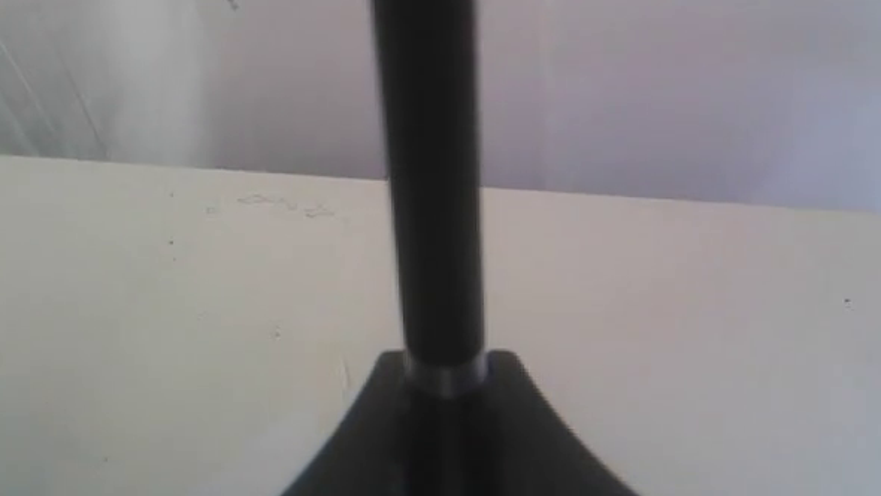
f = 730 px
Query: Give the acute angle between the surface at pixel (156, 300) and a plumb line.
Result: 90 degrees
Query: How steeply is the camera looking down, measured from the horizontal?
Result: 46 degrees
